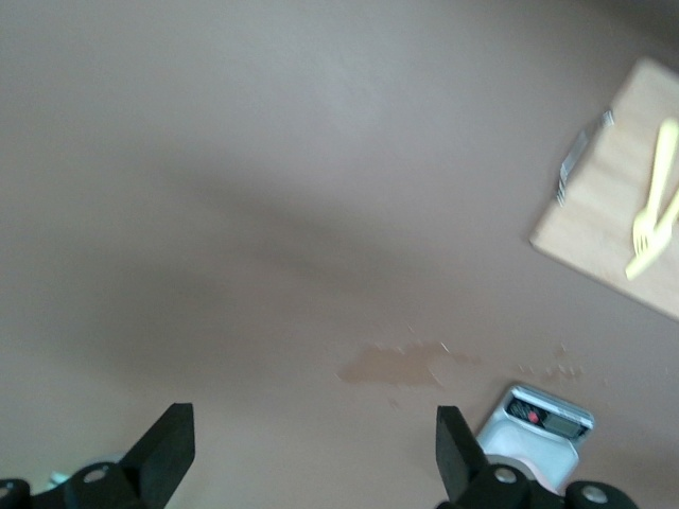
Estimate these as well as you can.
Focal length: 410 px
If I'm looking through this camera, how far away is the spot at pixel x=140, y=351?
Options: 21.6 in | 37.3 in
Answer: 21.6 in
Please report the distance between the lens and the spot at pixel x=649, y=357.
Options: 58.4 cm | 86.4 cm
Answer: 58.4 cm
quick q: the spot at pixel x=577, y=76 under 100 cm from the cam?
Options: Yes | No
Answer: Yes
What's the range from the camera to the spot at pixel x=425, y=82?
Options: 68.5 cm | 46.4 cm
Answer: 46.4 cm
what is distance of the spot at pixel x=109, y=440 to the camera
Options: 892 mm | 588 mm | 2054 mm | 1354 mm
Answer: 588 mm
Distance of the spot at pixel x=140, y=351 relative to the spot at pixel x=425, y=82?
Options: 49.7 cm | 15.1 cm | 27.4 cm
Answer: 49.7 cm
